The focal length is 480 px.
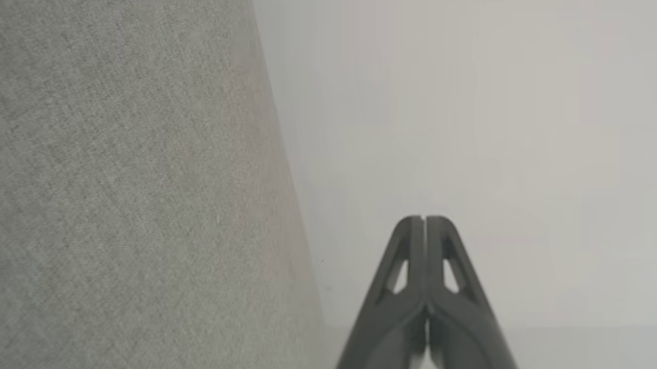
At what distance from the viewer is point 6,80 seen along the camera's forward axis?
16.9 centimetres

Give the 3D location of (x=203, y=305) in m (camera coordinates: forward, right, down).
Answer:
(0.289, -0.067, 0.066)

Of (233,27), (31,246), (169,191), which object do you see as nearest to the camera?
(31,246)

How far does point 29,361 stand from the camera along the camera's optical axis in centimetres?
18.3

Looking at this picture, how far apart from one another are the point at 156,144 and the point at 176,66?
0.045 metres

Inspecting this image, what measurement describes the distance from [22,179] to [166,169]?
7.6 cm

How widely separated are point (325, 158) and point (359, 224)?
0.120 m

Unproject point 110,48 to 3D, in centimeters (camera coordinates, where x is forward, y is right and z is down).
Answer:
(21.3, -8.7, -5.6)

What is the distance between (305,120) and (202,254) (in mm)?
361

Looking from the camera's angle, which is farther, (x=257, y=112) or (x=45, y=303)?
(x=257, y=112)

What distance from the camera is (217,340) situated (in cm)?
30.7

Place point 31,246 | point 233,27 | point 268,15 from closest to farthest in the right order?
point 31,246
point 233,27
point 268,15

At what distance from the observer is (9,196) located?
17.2 centimetres

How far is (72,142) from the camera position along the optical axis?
19.5 cm

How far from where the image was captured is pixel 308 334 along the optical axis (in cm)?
50.4

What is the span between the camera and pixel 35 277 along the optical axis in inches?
7.22

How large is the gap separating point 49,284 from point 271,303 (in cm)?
22.0

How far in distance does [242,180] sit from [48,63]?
6.45 inches

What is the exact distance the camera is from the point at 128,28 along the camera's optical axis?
0.732 ft

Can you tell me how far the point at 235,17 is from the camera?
334 mm

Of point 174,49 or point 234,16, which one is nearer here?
point 174,49

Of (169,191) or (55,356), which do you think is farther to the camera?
(169,191)

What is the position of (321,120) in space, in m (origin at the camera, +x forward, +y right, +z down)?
(0.617, -0.007, -0.081)
